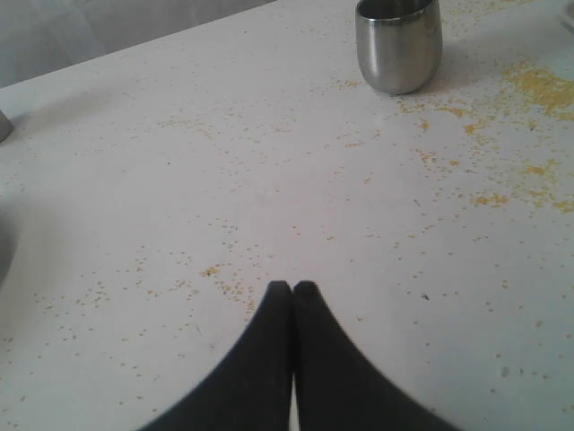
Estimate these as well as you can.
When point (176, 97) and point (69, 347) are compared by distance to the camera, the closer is point (69, 347).
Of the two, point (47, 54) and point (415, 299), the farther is point (47, 54).
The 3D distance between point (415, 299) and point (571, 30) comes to 32.7 cm.
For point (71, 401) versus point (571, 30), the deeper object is point (571, 30).
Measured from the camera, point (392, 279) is 26.7 cm away.
